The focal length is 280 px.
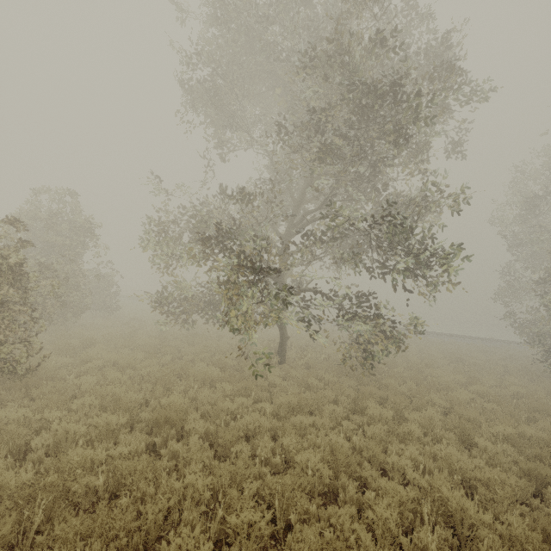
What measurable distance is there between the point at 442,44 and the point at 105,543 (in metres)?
14.7

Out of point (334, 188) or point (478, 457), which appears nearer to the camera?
point (478, 457)

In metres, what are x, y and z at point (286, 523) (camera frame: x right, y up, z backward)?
(0.17, -3.87, -4.31)

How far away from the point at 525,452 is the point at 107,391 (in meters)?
10.8

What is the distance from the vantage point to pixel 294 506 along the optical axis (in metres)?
4.39

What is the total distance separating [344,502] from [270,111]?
52.7 feet

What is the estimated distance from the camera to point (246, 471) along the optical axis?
496 cm

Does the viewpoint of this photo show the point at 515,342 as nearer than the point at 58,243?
No

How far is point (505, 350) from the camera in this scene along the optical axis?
23.7 meters

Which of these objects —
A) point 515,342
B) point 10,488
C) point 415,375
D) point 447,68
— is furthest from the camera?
point 515,342

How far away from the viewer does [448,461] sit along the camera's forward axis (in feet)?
20.6

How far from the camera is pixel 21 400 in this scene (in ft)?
21.7

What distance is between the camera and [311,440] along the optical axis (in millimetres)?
6289

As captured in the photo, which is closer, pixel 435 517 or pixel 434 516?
pixel 434 516

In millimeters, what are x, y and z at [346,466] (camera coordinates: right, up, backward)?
(1416, -3802, -5492)

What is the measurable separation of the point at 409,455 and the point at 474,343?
2719 cm

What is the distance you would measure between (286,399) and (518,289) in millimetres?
22149

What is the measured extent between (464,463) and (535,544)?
2.62 meters

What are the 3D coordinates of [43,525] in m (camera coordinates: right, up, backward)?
(-3.14, -3.38, -3.73)

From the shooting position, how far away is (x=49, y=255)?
14758mm

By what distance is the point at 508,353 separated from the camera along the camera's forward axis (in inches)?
928

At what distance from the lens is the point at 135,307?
86.3 feet

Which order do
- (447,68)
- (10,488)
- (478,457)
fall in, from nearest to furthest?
1. (10,488)
2. (478,457)
3. (447,68)
